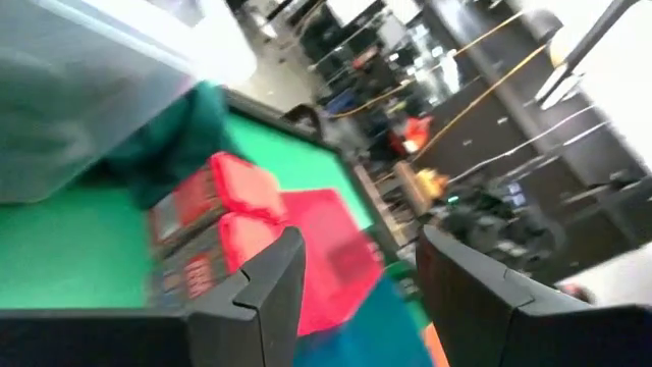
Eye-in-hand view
The left/right gap between the gripper fingers and the pink blocks @ (247,188) measures 0.075 m to the left.
Counting only the direction the gripper points, the pink blocks @ (247,188) is ahead of the jaw tips by 0.147 m.
